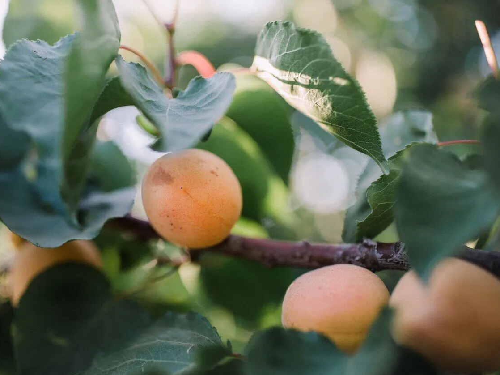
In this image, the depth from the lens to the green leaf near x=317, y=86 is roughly 234 millimeters.
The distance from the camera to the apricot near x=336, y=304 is 223 millimeters.
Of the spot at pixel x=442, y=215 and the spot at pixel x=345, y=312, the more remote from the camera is the spot at pixel x=345, y=312.
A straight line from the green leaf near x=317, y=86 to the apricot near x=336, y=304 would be 82 millimeters long.
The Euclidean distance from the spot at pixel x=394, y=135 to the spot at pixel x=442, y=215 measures 145 millimeters.
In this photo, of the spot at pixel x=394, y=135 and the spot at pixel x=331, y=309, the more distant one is the spot at pixel x=394, y=135.
